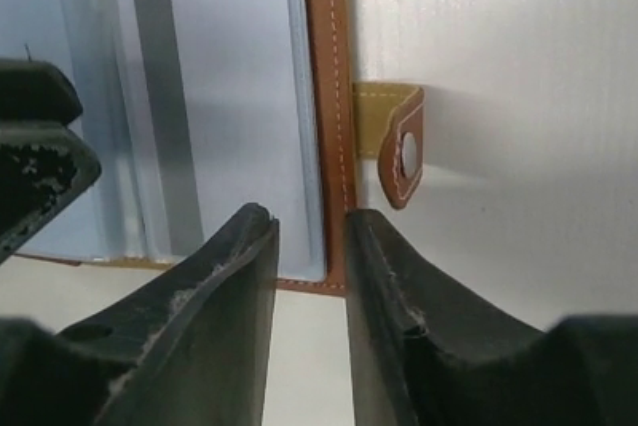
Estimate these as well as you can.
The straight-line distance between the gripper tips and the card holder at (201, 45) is 6.3 cm.
